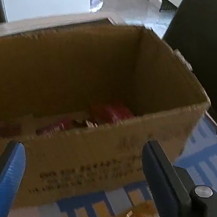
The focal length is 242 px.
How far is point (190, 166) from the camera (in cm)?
31.3
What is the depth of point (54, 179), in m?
0.219
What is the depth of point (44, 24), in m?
0.612
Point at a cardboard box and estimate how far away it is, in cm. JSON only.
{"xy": [78, 130], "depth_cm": 17.4}
